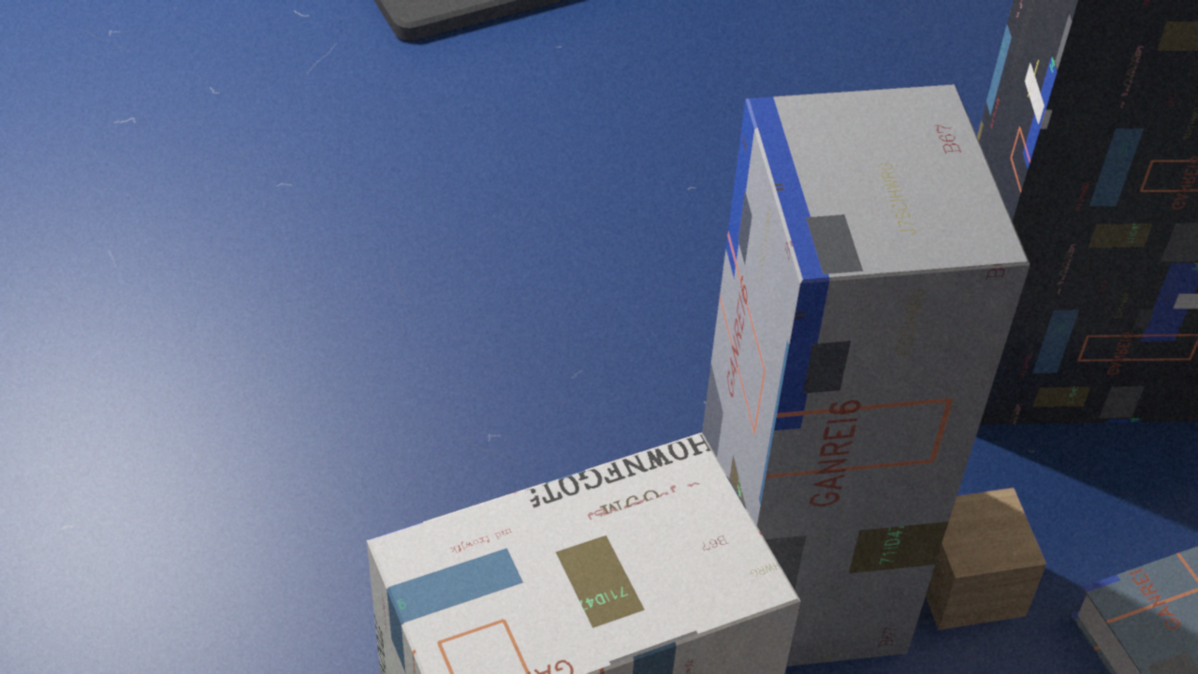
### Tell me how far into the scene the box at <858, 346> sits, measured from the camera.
52.7 cm

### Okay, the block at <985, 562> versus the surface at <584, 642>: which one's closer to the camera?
the surface at <584, 642>

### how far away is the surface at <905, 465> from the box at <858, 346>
6.6 cm

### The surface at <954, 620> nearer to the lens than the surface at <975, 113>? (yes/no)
yes

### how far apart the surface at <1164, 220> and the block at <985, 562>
14.1 cm

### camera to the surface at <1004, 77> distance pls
65.9 cm

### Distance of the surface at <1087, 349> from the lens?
70.8 cm

